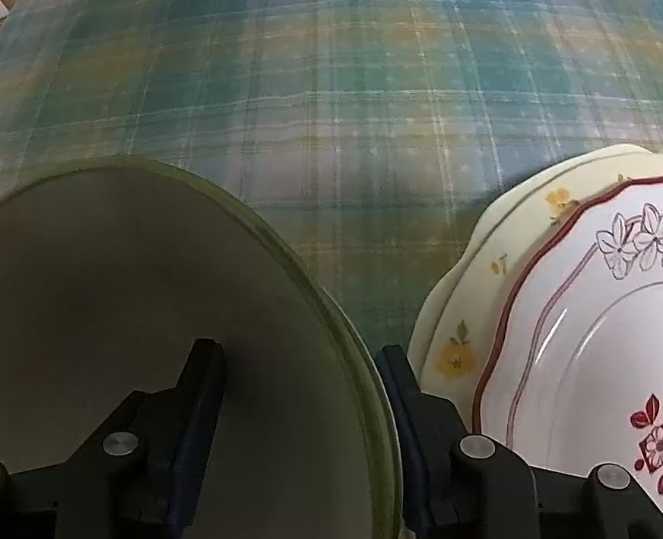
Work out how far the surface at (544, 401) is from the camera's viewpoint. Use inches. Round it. approximately 5 in
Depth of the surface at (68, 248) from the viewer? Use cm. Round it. approximately 10 cm
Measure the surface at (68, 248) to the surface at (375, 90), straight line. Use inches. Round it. approximately 6 in
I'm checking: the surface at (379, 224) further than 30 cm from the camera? no
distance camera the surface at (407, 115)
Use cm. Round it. approximately 21 cm
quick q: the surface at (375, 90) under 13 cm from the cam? no
